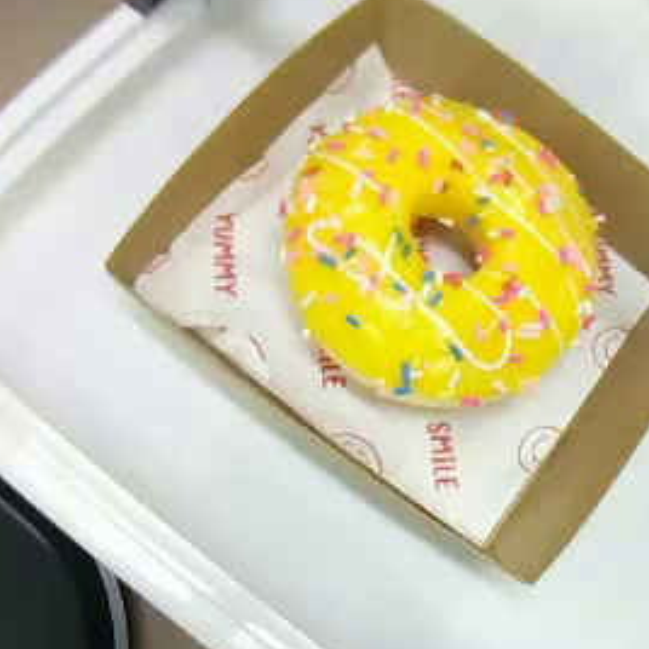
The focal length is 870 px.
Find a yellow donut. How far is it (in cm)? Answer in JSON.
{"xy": [432, 340], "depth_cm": 22.8}
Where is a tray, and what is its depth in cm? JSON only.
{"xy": [190, 487], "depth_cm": 24.0}
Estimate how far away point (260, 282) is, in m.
0.249
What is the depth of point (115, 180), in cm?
24.8
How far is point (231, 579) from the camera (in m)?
0.222
